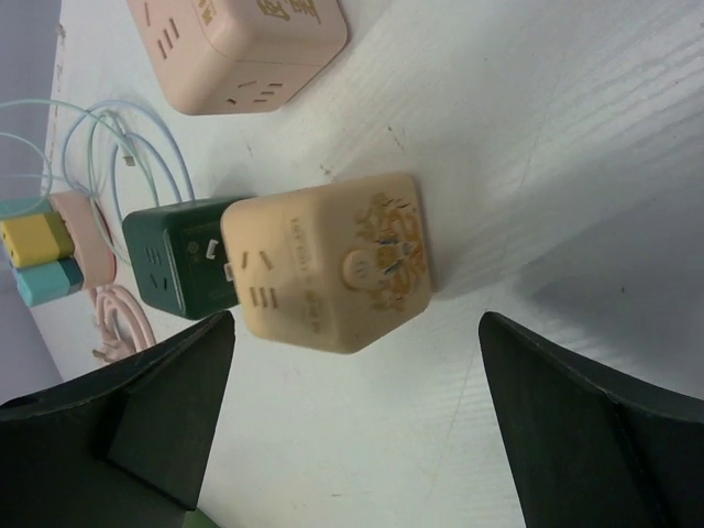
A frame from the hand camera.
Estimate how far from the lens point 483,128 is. 0.148 metres
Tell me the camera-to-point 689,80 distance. 0.110 metres
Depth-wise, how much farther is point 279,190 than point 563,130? 0.097 metres
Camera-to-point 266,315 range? 0.158 metres
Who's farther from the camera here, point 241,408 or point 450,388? Point 241,408
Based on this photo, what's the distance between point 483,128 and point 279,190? 0.117 metres
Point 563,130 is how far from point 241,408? 0.295 metres
